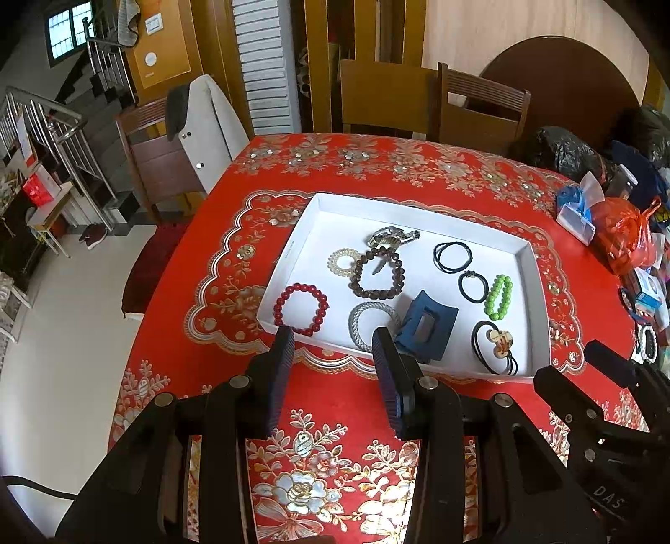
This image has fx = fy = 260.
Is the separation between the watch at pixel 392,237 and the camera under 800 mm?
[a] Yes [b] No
a
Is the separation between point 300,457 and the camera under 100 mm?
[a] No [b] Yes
a
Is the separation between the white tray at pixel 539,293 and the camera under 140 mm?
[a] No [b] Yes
a
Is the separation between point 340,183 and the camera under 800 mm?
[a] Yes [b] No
a
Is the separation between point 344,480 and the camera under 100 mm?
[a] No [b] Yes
a
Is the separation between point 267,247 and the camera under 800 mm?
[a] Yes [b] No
a
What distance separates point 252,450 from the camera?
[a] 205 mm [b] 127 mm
a
